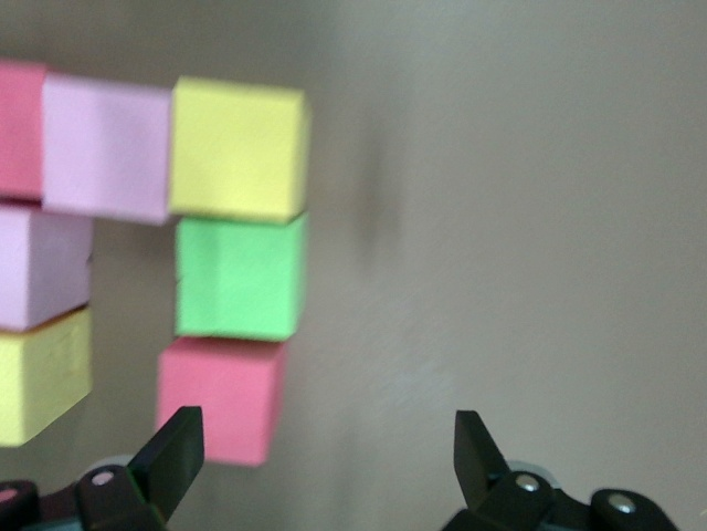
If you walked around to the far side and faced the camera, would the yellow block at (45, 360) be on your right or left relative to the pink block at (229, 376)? right
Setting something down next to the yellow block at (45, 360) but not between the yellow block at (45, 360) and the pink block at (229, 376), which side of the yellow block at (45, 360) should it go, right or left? left
